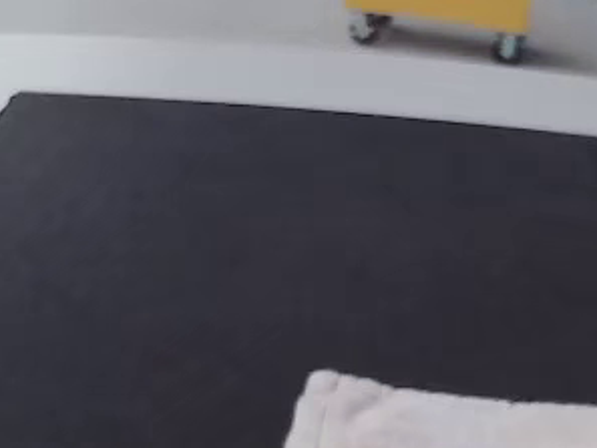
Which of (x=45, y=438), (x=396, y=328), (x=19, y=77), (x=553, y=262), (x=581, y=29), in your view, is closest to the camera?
(x=45, y=438)

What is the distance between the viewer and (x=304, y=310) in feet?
1.91

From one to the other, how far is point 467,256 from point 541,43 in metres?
3.81

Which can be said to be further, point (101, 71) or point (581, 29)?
point (581, 29)

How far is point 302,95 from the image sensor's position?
0.94 meters

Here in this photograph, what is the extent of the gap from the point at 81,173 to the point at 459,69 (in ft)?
1.51

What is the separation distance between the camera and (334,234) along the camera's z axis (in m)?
0.67

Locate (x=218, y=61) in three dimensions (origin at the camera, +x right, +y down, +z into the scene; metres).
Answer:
(-0.075, -0.152, 1.020)

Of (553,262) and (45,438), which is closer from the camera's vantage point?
(45,438)

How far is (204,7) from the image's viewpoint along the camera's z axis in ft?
13.88

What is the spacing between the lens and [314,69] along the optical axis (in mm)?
1019

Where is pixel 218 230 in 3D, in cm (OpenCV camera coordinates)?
(-4.8, 0.3, 66.3)

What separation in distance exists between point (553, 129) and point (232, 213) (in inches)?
13.37

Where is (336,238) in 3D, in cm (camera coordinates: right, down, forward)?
(2.3, 0.8, 66.5)

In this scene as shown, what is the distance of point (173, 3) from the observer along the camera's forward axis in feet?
14.01

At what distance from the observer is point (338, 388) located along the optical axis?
510mm

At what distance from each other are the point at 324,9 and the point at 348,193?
3716mm

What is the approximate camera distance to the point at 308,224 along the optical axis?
26.83 inches

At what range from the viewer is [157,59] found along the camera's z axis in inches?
39.89

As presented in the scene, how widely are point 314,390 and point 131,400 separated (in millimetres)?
84

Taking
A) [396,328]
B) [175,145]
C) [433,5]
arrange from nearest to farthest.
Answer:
[396,328]
[175,145]
[433,5]

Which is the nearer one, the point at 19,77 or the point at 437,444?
the point at 437,444

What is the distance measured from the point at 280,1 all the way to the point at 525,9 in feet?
3.44
